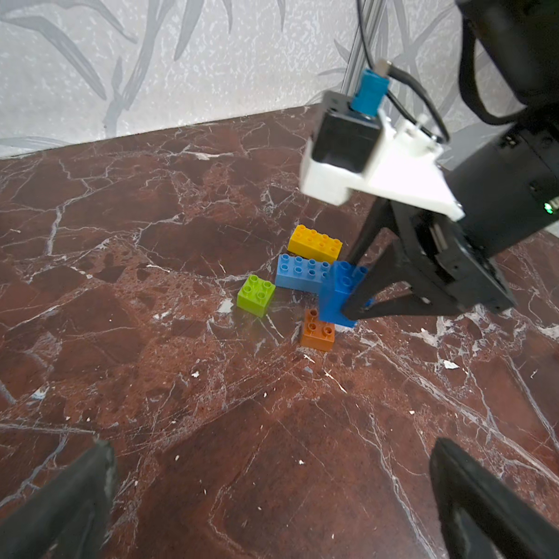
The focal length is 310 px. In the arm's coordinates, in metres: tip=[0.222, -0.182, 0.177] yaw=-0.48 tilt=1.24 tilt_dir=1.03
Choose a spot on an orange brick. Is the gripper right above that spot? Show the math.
Orange brick: at (316, 338)
Spot straight below the gripper: (234, 536)
Offset right in the picture ≈ 0.069 m
Offset up in the picture ≈ 0.145 m
Picture right, in the arm's axes = (cos(yaw), sin(yaw)) = (cos(-0.48), sin(-0.48)) = (0.887, -0.462)
Picture up, in the arm's axes = (-sin(yaw), cos(yaw)) = (0.462, 0.887)
Move = offset right * picture right + offset up * picture up = 0.069 * (0.887, -0.462) + 0.145 * (0.462, 0.887) = (0.128, 0.097) m
Target = tip + move = (0.222, -0.182) + (0.128, 0.097) = (0.350, -0.085) m
Distance to move = sqrt(0.128^2 + 0.097^2) = 0.161 m
Lined up (within 0.02 m)? 0.161 >= 0.02, so no
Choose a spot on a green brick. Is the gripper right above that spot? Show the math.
Green brick: at (254, 297)
Spot straight below the gripper: (234, 536)
Offset right in the picture ≈ 0.005 m
Offset up in the picture ≈ 0.184 m
Picture right, in the arm's axes = (cos(yaw), sin(yaw)) = (cos(-0.48), sin(-0.48)) = (0.887, -0.462)
Picture up, in the arm's axes = (-sin(yaw), cos(yaw)) = (0.462, 0.887)
Move = offset right * picture right + offset up * picture up = 0.005 * (0.887, -0.462) + 0.184 * (0.462, 0.887) = (0.089, 0.161) m
Target = tip + move = (0.222, -0.182) + (0.089, 0.161) = (0.311, -0.021) m
Distance to move = sqrt(0.089^2 + 0.161^2) = 0.184 m
Lined up (within 0.02 m)? 0.184 >= 0.02, so no
